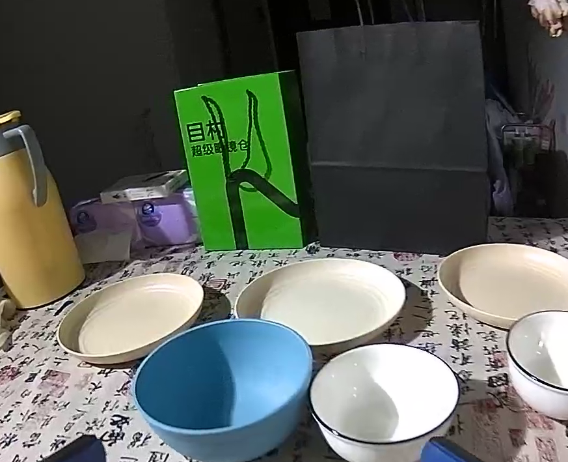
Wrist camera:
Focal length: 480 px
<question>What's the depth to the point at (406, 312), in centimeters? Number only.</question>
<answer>56.1</answer>
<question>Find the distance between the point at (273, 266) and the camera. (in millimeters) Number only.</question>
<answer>715</answer>
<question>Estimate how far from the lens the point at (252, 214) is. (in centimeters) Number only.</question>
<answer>78.0</answer>
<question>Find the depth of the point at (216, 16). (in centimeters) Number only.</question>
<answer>357.4</answer>
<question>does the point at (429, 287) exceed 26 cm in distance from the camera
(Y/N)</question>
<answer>Y</answer>
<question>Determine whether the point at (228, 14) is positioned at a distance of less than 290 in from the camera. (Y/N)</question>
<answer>Y</answer>
